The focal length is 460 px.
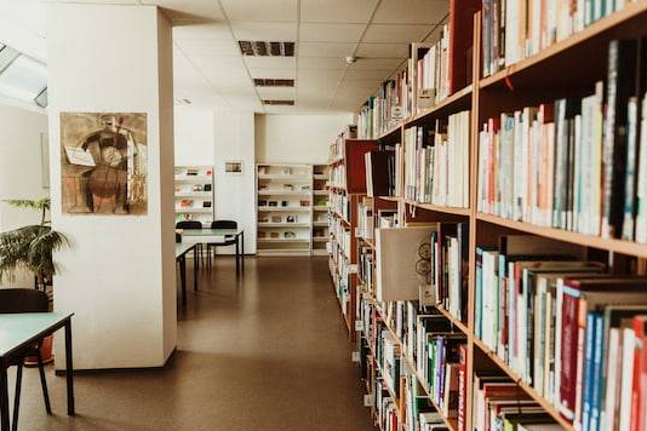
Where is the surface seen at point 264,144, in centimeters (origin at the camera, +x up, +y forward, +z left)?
(143, 930, 119)

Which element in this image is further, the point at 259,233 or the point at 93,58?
the point at 259,233

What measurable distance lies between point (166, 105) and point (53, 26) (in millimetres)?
954

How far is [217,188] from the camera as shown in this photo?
29.6 ft

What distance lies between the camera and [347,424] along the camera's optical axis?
296 cm

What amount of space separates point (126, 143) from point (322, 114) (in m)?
6.10

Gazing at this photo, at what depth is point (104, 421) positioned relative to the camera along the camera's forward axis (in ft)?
9.52

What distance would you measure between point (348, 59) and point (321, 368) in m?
3.11

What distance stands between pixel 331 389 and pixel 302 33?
2968 mm

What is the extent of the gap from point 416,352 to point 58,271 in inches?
112

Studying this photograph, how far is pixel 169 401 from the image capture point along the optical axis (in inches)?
125

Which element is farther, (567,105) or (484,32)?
(484,32)

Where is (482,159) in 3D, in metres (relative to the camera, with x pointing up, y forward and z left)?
(0.16, 1.36, -0.46)

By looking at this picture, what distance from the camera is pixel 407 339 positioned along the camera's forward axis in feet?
7.19

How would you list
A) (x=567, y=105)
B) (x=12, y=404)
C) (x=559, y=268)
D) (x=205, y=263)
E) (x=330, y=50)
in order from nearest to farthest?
(x=567, y=105) < (x=559, y=268) < (x=12, y=404) < (x=330, y=50) < (x=205, y=263)

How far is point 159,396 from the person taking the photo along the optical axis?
325 cm

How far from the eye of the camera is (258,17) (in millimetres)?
3648

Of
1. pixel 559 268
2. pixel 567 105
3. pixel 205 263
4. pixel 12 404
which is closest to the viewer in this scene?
pixel 567 105

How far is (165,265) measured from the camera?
3649mm

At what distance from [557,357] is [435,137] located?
1.01 m

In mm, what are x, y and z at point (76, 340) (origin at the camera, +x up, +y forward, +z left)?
(-967, 3545, 1903)

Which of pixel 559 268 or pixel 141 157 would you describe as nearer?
pixel 559 268

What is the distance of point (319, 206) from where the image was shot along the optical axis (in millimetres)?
9319
